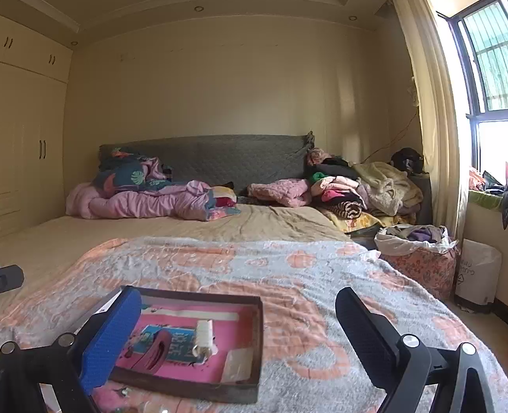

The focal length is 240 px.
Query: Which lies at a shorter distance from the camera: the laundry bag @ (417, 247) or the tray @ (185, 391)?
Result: the tray
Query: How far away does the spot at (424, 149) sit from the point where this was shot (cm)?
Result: approximately 155 centimeters
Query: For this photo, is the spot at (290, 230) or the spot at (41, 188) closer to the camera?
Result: the spot at (290, 230)
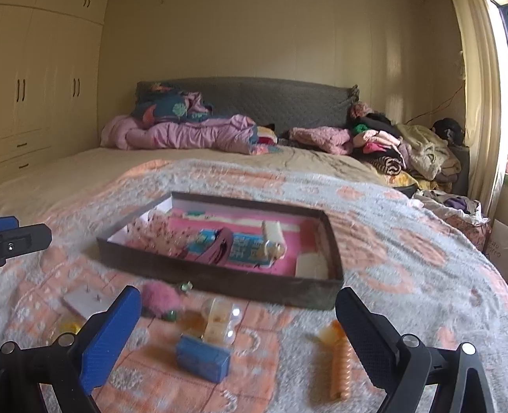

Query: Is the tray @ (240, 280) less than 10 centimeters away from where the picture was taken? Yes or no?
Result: no
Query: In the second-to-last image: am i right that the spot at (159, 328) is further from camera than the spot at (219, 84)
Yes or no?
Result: no
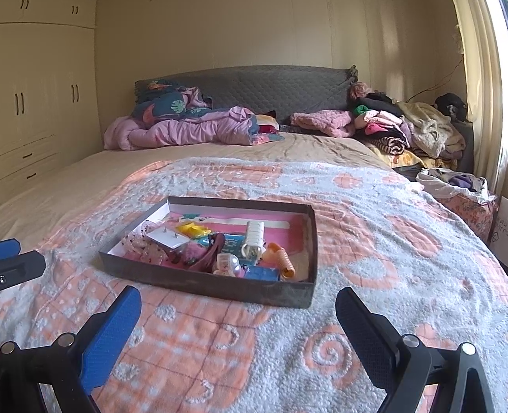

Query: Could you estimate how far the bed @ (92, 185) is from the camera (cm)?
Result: approximately 77 centimeters
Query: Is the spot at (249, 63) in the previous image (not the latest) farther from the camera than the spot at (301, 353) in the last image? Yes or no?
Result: yes
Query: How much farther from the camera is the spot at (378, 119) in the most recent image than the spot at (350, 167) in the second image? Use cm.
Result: 27 centimeters
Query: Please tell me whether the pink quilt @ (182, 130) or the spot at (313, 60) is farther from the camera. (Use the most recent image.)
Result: the spot at (313, 60)
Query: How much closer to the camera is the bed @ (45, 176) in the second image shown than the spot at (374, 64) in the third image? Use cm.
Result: 111 centimeters
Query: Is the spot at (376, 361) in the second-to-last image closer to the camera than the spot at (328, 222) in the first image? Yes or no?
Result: yes
